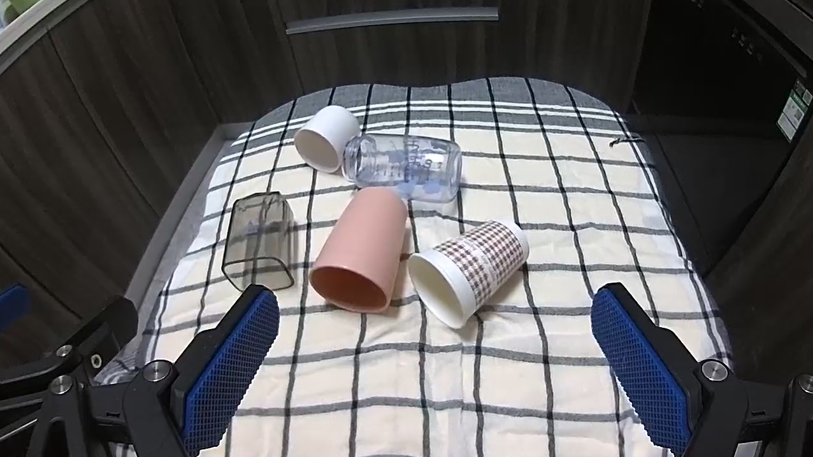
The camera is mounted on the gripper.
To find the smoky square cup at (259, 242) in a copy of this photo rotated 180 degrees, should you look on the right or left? right
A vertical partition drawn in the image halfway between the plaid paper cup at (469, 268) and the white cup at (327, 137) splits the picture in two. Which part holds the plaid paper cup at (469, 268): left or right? right
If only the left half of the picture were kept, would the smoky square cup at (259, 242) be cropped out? no
